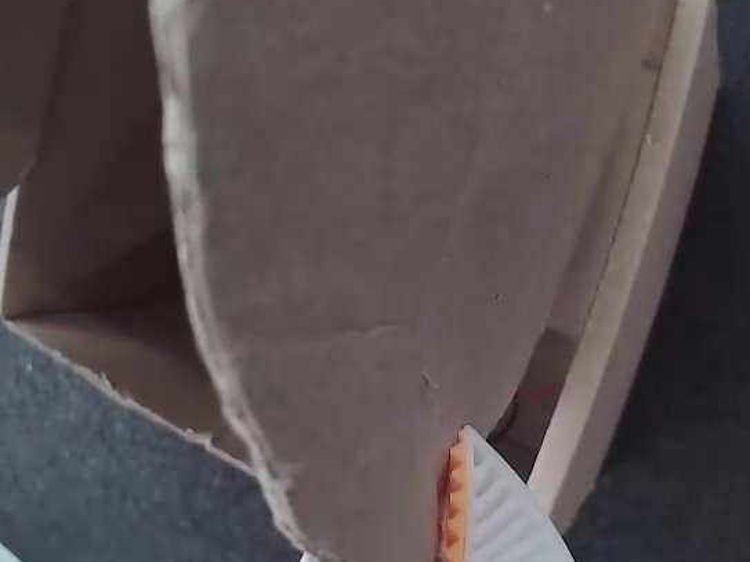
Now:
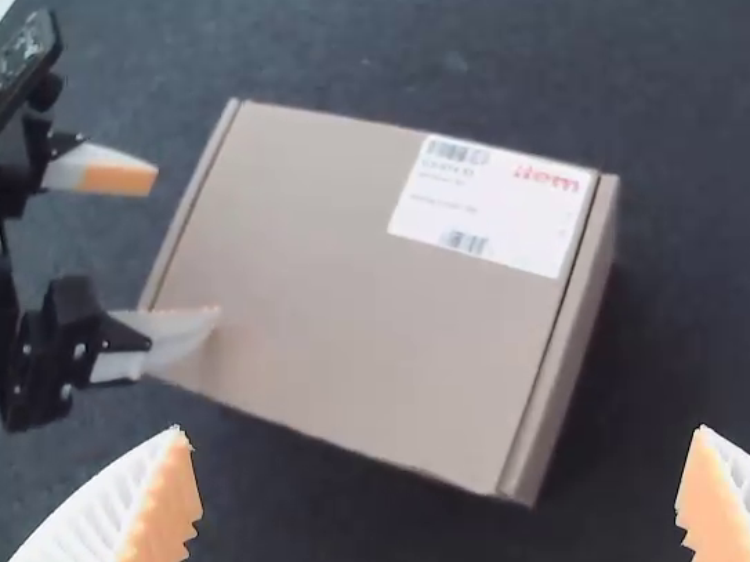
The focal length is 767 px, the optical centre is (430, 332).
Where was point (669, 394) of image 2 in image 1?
out of view
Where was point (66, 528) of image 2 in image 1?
on the gripper
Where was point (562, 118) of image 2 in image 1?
out of view
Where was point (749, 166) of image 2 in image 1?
out of view
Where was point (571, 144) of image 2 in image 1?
out of view
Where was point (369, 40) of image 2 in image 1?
out of view
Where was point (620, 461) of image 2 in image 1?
out of view
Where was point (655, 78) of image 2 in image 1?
out of view
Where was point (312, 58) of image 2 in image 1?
out of view
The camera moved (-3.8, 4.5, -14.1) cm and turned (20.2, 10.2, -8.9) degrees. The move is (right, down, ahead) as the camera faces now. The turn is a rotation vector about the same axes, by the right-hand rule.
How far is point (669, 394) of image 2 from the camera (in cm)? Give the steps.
Match in image 1: out of view, so can't triangulate
Depth ≈ 33.7 cm
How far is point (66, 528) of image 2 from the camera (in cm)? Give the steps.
Match in image 1: it moves with the camera, so can't triangulate
Depth ≈ 10.3 cm
